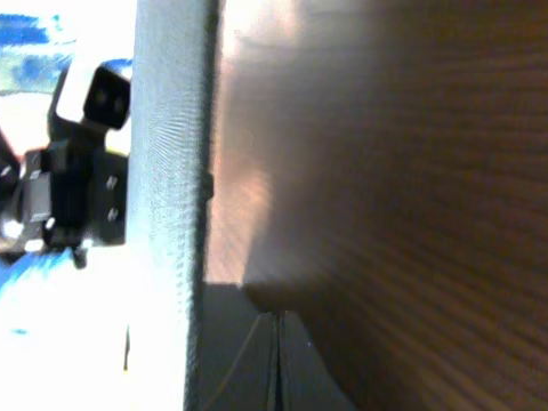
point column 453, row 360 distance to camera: 0.12m
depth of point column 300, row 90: 0.22m
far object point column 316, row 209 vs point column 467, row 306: point column 316, row 209
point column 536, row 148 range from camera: 0.10m
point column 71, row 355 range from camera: 1.13m
